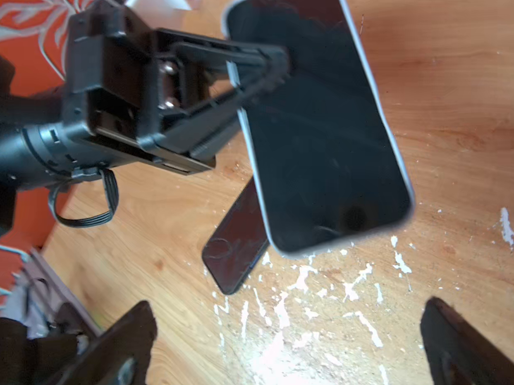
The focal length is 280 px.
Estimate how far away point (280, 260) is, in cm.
31.7
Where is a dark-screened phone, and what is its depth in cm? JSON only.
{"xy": [319, 116], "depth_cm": 14.8}
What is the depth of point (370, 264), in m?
0.270
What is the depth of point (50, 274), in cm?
53.0
